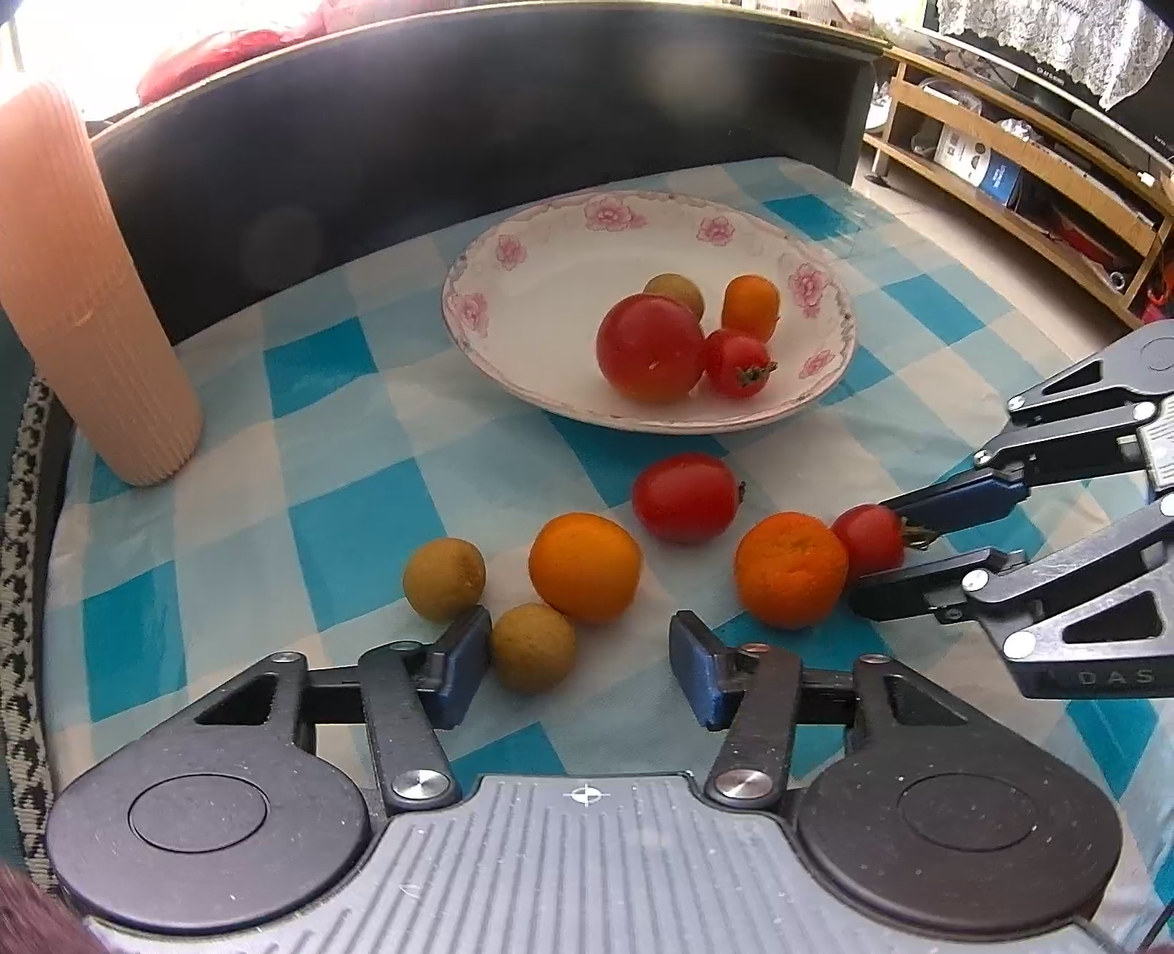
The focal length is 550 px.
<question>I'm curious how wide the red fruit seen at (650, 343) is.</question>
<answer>approximately 41mm</answer>
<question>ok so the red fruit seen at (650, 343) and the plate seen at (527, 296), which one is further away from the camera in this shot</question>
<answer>the plate</answer>
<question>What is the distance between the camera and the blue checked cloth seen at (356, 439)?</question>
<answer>approximately 217mm</answer>
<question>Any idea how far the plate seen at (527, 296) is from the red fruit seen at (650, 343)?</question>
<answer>approximately 92mm</answer>
